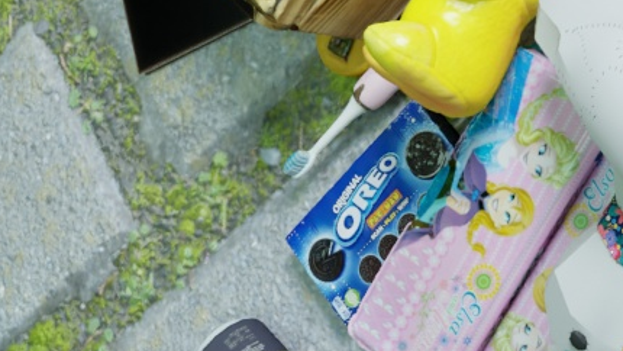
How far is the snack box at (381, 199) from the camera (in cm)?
94.2
